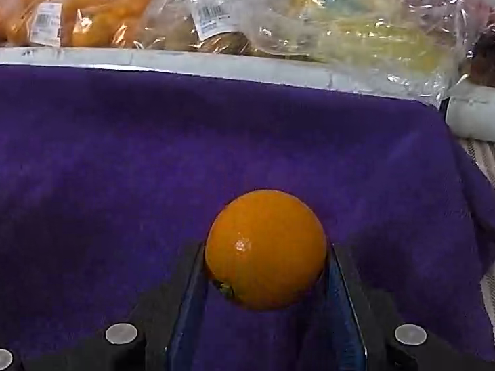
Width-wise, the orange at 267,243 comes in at 32 mm.
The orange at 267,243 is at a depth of 103 mm.
